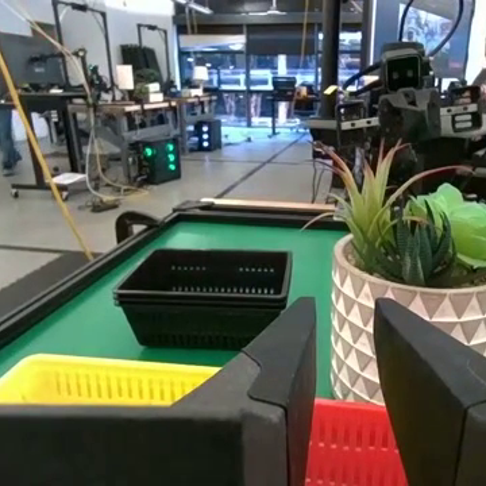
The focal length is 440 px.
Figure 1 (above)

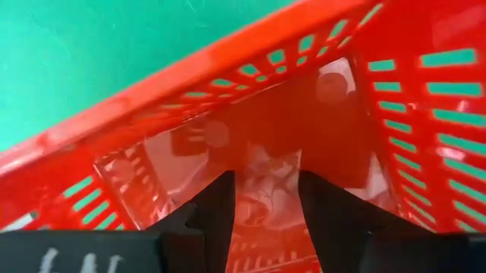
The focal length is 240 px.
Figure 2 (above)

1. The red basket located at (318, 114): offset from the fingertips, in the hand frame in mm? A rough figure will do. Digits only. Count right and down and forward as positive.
22, -28, 7
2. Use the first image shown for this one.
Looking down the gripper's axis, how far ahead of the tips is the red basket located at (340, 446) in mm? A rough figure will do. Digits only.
96
